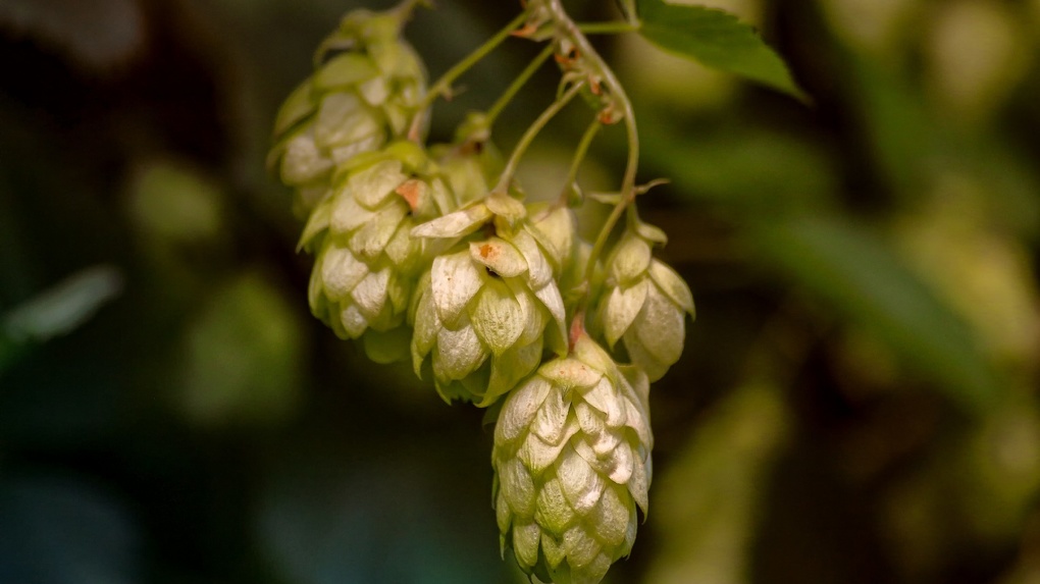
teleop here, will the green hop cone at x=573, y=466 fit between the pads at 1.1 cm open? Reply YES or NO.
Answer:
NO.
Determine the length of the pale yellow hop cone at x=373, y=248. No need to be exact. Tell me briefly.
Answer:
The actual length of the pale yellow hop cone at x=373, y=248 is close to 3 cm.
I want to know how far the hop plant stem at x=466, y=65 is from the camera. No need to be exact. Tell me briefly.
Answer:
Looking through the camera, the hop plant stem at x=466, y=65 is about 22 cm away.
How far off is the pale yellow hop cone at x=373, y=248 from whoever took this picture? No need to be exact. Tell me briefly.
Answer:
The pale yellow hop cone at x=373, y=248 is at a depth of 20 cm.
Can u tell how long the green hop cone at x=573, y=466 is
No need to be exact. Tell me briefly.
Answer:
The estimate for the length of the green hop cone at x=573, y=466 is 3 cm.
